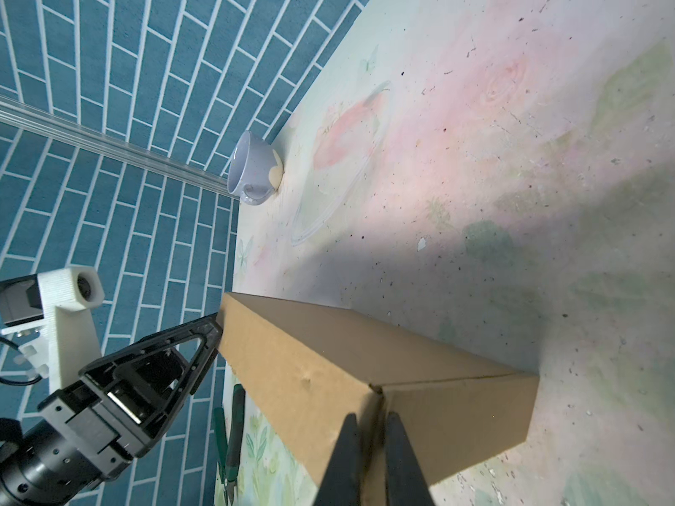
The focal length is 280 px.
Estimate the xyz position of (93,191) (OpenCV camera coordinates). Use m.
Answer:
(-0.537, -0.126, 0.711)

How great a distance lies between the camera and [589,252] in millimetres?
159

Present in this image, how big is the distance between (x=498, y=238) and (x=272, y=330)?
0.572 feet

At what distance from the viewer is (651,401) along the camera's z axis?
125mm

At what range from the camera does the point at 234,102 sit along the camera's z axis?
661mm

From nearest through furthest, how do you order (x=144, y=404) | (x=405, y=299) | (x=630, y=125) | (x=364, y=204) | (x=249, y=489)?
(x=630, y=125) → (x=144, y=404) → (x=405, y=299) → (x=364, y=204) → (x=249, y=489)

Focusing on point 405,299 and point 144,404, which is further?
point 405,299

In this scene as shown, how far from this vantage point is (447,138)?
0.888ft

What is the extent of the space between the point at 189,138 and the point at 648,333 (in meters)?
0.861

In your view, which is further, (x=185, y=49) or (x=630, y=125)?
(x=185, y=49)

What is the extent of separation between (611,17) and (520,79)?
0.058m

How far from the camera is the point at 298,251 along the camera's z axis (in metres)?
0.483

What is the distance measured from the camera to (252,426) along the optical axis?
1.632 feet

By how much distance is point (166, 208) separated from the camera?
78.8 centimetres

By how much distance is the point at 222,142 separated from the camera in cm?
76.2

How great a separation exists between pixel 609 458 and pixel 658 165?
154mm

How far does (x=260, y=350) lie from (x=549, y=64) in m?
0.278

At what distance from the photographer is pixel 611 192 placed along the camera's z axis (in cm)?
15.7

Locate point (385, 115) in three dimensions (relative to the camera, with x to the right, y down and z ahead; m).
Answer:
(0.064, -0.162, 0.362)

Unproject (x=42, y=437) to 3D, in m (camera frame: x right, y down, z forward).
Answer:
(-0.207, 0.122, 0.223)

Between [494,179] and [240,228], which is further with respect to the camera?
[240,228]

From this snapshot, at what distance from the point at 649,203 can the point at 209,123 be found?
78.0 centimetres

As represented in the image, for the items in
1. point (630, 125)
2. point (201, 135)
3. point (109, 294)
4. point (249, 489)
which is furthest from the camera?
point (201, 135)
